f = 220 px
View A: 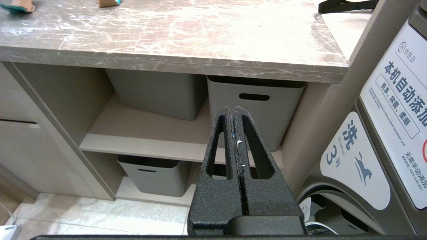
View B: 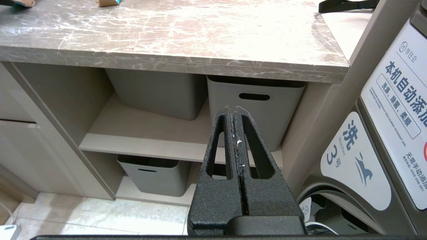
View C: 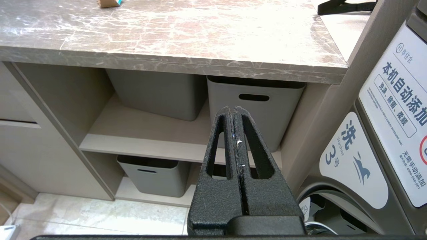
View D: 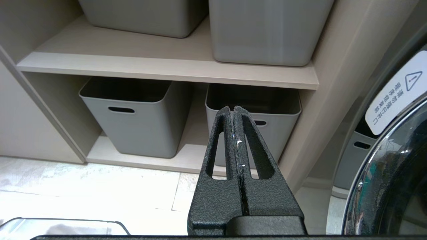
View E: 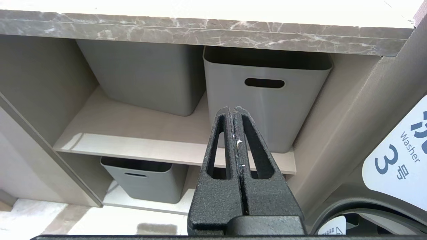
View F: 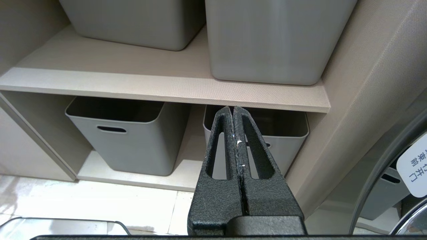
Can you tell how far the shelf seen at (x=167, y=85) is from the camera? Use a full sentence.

The depth at the shelf seen at (x=167, y=85) is 47.4 cm.

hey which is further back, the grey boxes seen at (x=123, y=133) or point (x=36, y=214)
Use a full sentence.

Of the grey boxes seen at (x=123, y=133) and point (x=36, y=214), the one farther from the camera is point (x=36, y=214).

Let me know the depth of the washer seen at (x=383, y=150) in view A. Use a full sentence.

The distance from the camera to the washer seen at (x=383, y=150) in view A is 26.7 cm.

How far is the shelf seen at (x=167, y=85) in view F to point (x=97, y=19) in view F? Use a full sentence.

In the real scene, the shelf seen at (x=167, y=85) in view F and point (x=97, y=19) in view F are separated by 27.7 cm, point to point.

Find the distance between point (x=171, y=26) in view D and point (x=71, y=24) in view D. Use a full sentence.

Point (x=71, y=24) in view D lies at a distance from point (x=171, y=26) in view D of about 34.8 cm.

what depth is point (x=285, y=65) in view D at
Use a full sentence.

Point (x=285, y=65) in view D has a depth from the camera of 51.5 cm.

